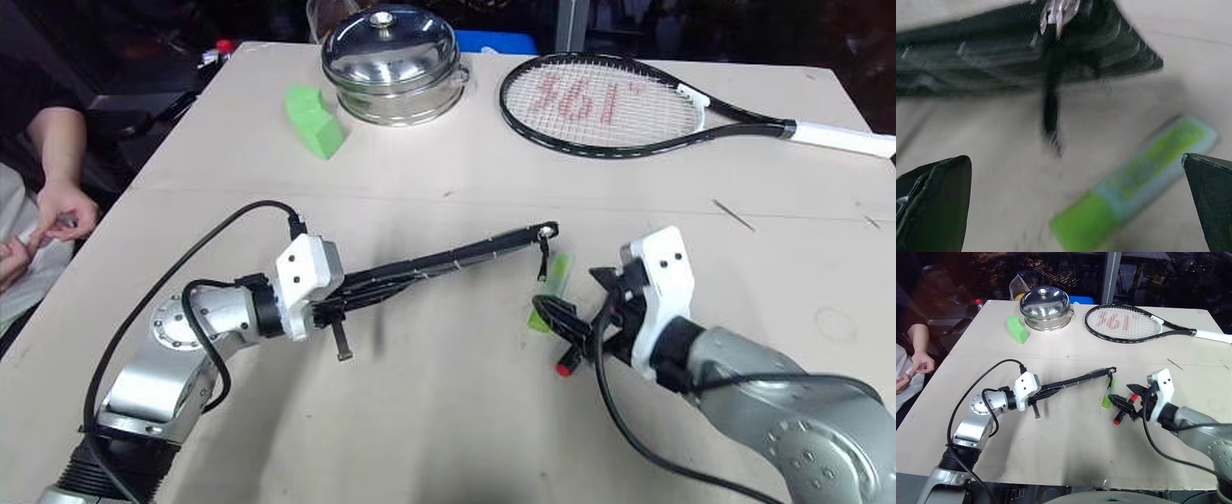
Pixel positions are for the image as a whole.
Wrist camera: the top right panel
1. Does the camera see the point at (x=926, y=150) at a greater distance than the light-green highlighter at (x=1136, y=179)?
Yep.
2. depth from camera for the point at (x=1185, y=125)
Approximately 18.6cm.
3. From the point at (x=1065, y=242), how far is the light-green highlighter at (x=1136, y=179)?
Approximately 5.4cm.
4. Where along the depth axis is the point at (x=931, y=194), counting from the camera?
Approximately 6.7cm.
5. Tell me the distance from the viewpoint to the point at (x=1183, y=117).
Approximately 19.1cm.
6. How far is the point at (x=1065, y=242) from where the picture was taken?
Approximately 16.8cm.
